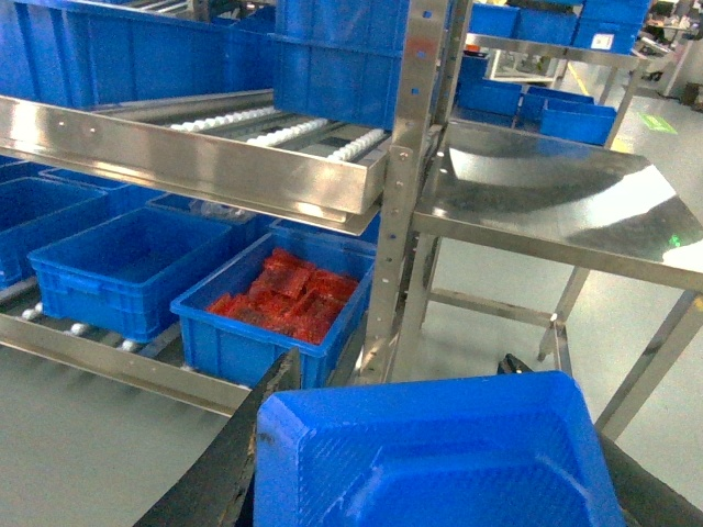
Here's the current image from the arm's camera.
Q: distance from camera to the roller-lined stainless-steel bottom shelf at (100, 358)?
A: 1.021 m
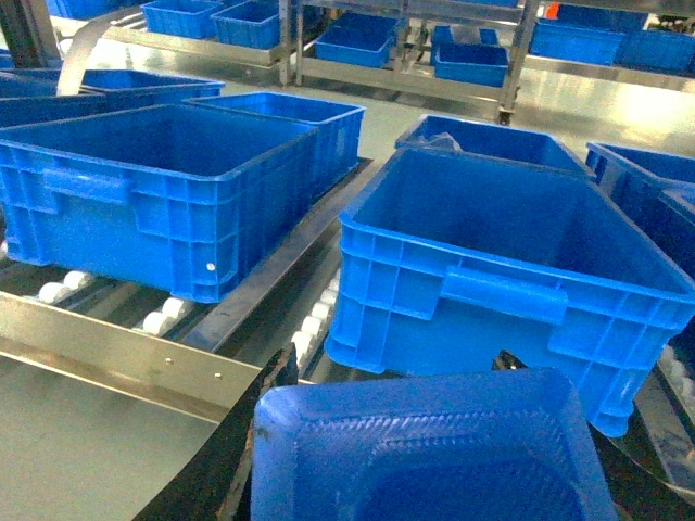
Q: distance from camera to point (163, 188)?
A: 0.477 m
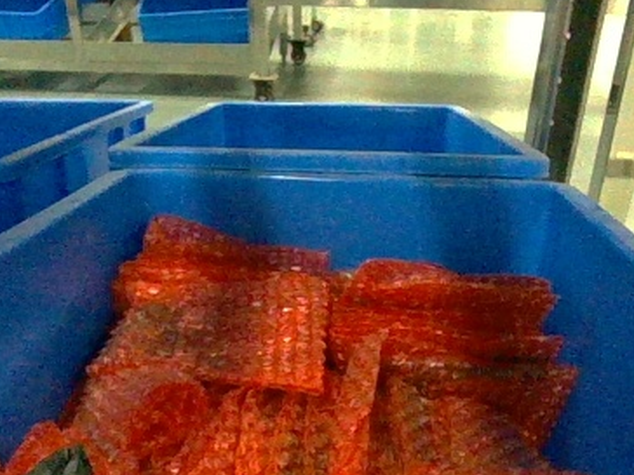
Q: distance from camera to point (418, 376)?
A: 0.434 m
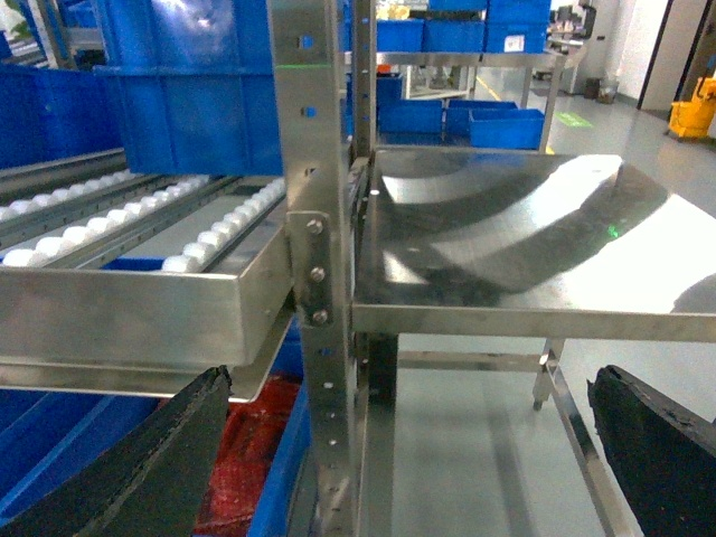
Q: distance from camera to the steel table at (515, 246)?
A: 0.614 m
